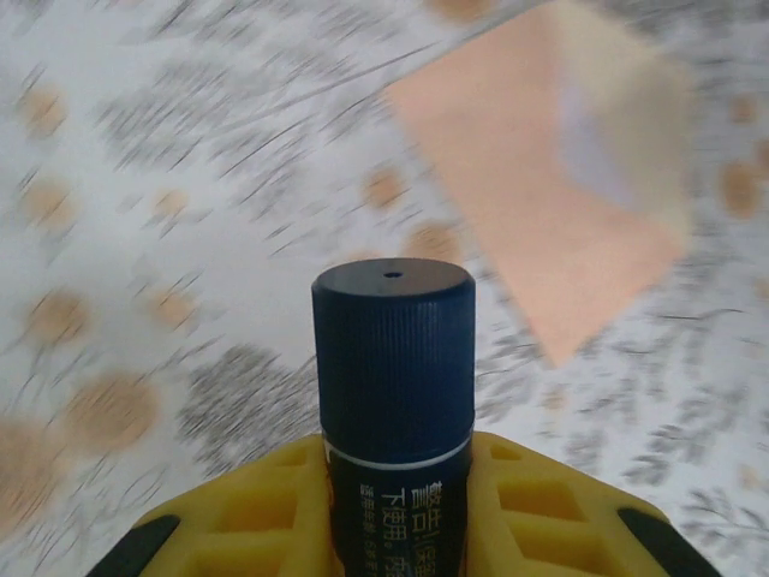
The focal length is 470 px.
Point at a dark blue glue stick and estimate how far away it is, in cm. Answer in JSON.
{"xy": [393, 317], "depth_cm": 6.1}
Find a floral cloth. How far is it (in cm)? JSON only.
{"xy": [204, 153], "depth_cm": 19.1}
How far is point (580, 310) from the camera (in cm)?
24.5
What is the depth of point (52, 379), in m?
0.167
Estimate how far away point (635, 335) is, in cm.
25.8
